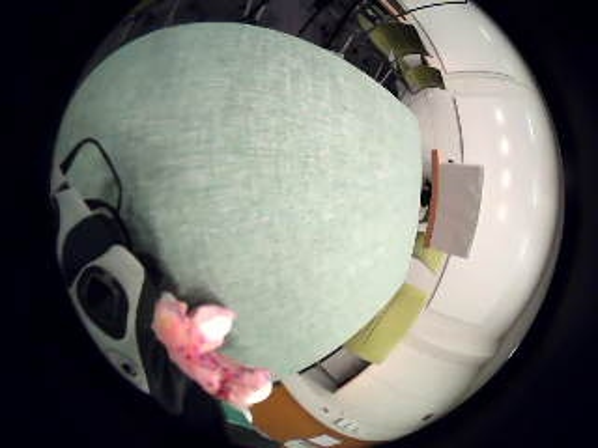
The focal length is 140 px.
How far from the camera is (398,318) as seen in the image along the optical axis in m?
0.50
